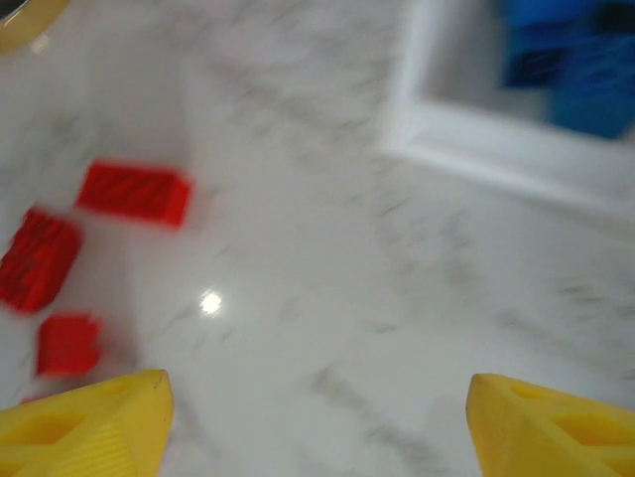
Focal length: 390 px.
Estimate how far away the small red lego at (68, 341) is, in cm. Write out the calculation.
Real span ≈ 3.3 cm
Edge pixels: (67, 376), (70, 313)
Span in the image = sqrt((70 - 67)^2 + (376 - 313)^2) = 63 px
Distance = focal length * real span / span in the image = 390 * 3.3 / 63 = 20.4 cm
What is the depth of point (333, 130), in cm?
23.4
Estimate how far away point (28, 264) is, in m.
0.231
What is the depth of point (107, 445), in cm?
6.7
